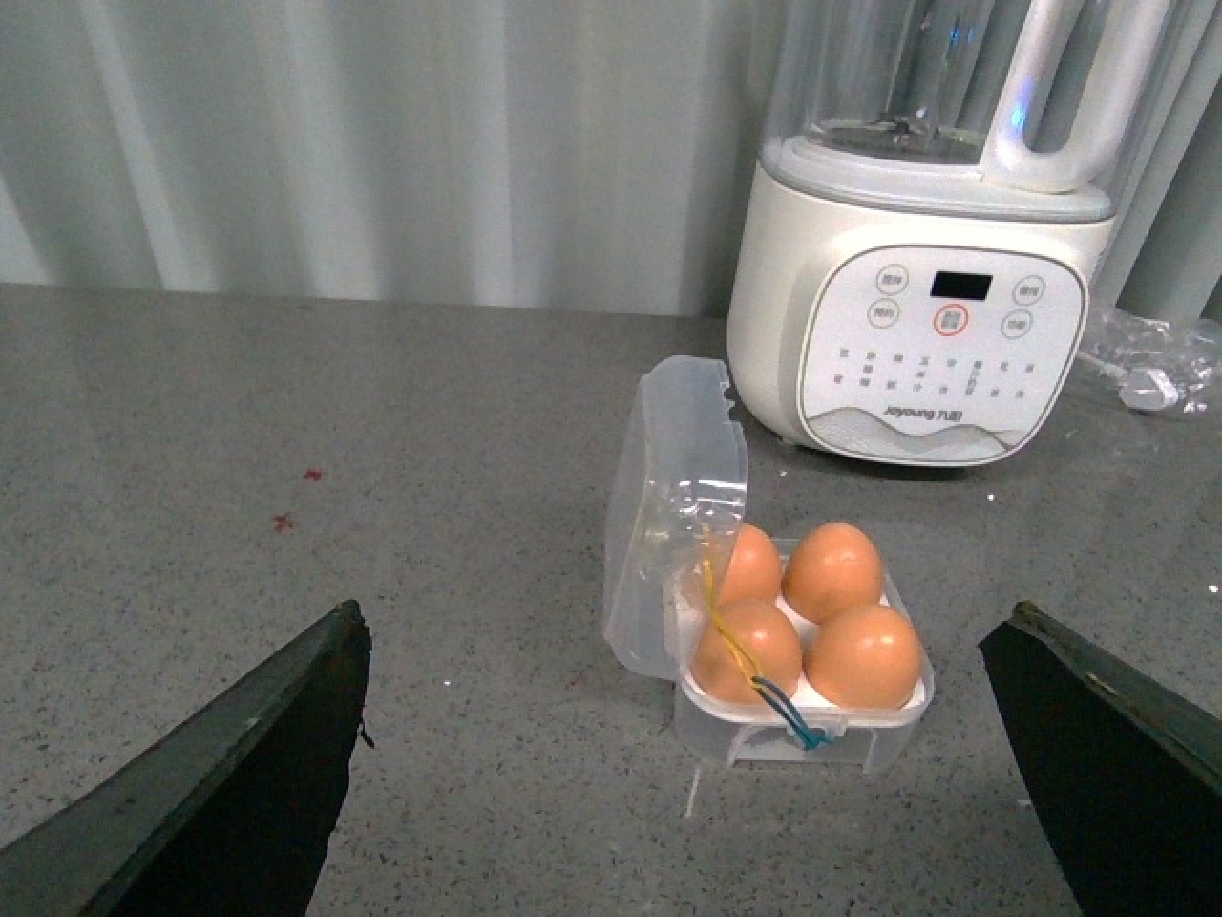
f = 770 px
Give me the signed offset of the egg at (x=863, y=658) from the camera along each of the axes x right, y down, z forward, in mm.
91, 67, 271
